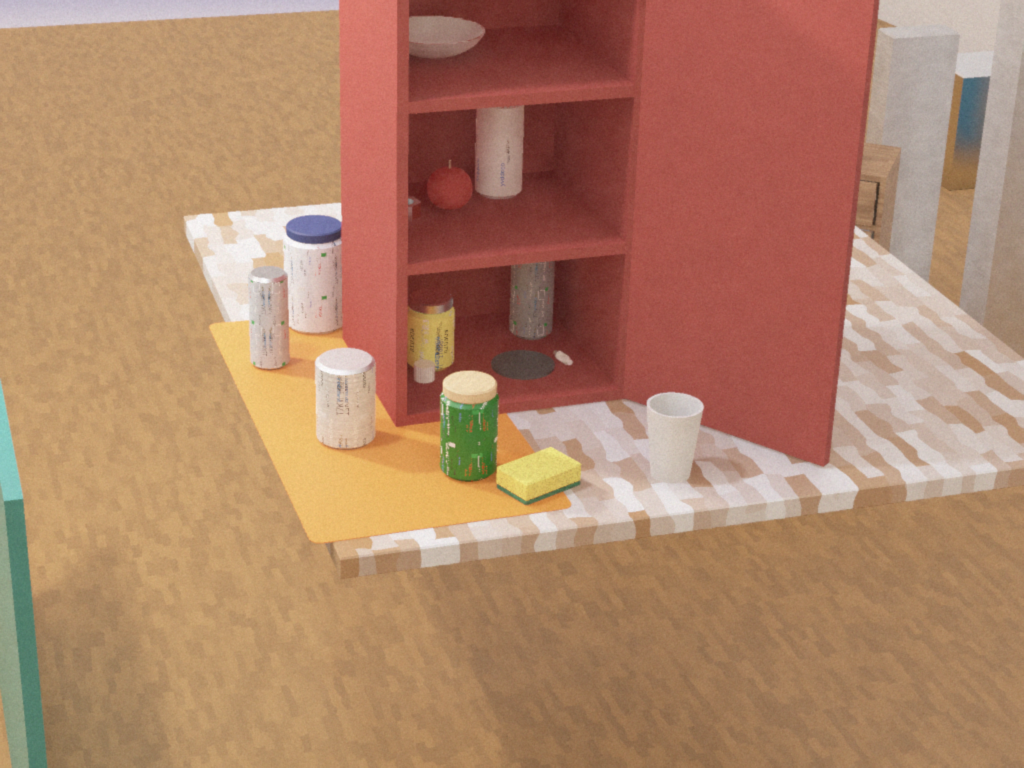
Determine whether the sponge located at [538, 476] is positioned farther from the camera than the spot at [215, 118]. No
How far are the can located at [345, 398] and the sponge located at [538, 476] from each other? I need it in feet. 0.9 ft
What is the distance between the camera and the cap located at [424, 371]? I need it in feet. 8.6 ft
How far off is the can located at [345, 398] from whoever took this picture? I need it in feet. 8.1 ft
Please compare the spot at [671, 192] and the spot at [587, 646] and say which is nearer to the camera. The spot at [671, 192]
Need depth of the spot at [109, 375] from the camera. I need it in feet. 14.2 ft
How far is the spot at [946, 227] from where the picture was taken? I need it in feet. 17.4 ft
Estimate the distance that separates the spot at [701, 52] and the cap located at [424, 371]. I need it in feet. 1.9 ft
